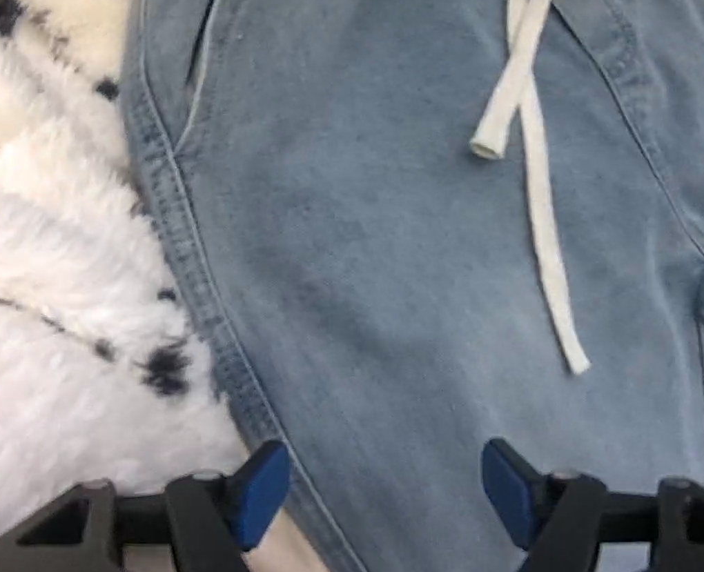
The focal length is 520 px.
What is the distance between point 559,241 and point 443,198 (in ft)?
0.199

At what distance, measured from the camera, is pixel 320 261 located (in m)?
0.184

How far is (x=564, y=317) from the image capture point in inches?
8.51

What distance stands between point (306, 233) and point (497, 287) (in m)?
0.082

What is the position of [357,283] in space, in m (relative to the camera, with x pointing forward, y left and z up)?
(0.188, -0.002, 0.001)

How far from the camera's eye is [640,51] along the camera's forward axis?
0.230 metres

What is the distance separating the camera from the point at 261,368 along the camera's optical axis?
0.571ft

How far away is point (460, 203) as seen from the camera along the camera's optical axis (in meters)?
0.202

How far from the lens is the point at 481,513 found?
201 millimetres

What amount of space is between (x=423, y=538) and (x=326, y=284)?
0.365ft

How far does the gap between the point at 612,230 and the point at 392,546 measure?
17.8 cm

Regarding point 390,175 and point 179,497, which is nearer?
point 179,497

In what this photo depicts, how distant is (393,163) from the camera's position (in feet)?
0.634

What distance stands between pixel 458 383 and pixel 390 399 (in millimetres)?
29

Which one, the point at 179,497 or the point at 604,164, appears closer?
the point at 179,497

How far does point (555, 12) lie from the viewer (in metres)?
0.222

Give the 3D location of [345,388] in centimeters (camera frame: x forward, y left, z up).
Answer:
(18.5, 0.3, -3.8)

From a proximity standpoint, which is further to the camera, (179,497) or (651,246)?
(651,246)

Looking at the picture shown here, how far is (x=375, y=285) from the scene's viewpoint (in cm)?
18.9

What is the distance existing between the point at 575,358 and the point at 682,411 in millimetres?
102

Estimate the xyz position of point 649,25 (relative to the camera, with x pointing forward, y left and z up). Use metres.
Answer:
(0.234, -0.169, 0.158)
